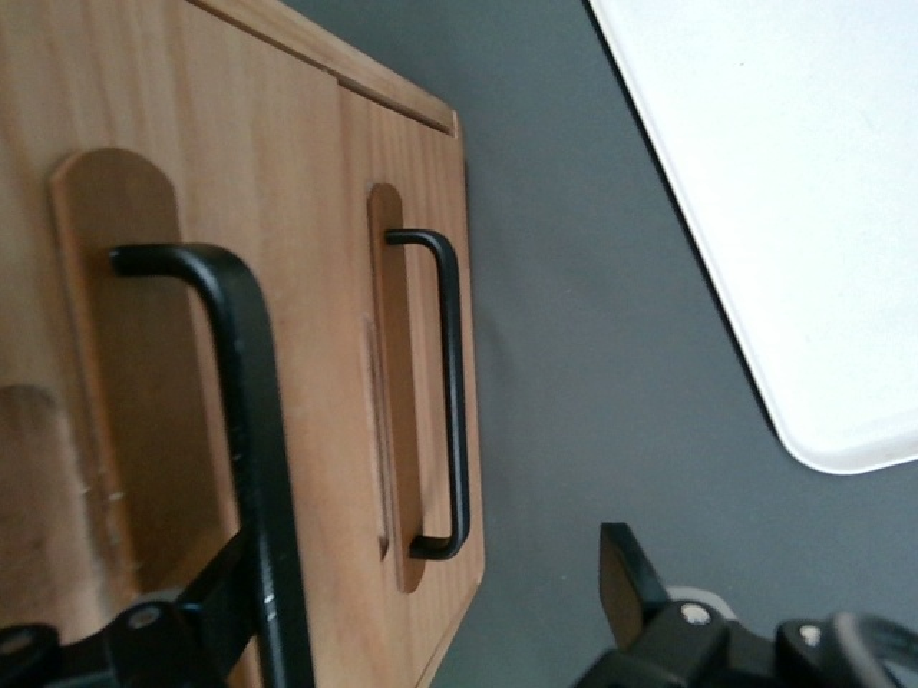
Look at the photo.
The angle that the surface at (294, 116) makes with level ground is 89 deg.
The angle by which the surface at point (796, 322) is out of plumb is 90 deg.
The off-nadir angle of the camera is 22 deg.
